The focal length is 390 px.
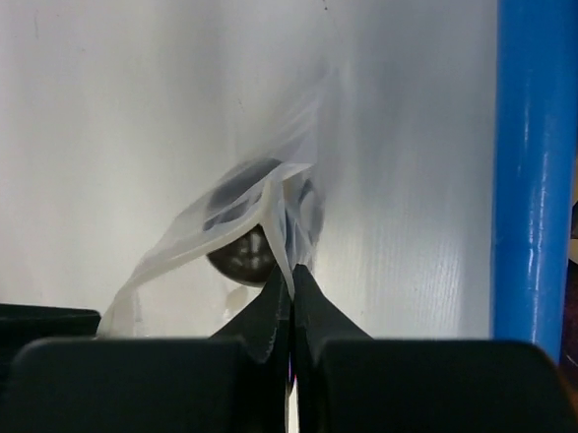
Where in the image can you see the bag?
(214, 241)

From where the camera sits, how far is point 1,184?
35.8cm

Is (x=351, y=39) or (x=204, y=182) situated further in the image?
(x=204, y=182)

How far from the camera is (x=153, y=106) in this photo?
0.913ft

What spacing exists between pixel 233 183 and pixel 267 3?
0.114m

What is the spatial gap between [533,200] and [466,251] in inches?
5.45

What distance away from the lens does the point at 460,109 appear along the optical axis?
209 mm

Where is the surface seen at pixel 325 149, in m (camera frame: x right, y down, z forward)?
(0.023, -0.042, 0.241)

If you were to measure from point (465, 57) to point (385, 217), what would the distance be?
0.323 feet

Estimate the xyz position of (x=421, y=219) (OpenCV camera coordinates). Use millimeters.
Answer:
(80, 2, 231)

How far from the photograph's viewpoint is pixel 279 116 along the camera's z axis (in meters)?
0.247

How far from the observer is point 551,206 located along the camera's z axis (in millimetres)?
96

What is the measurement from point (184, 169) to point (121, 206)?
0.071m

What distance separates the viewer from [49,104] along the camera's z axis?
0.312 meters

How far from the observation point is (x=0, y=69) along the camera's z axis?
0.321 metres

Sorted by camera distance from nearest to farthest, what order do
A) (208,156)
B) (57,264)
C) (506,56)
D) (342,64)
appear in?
(506,56) → (342,64) → (208,156) → (57,264)

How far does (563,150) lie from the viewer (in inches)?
3.63

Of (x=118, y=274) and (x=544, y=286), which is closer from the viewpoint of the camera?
(x=544, y=286)
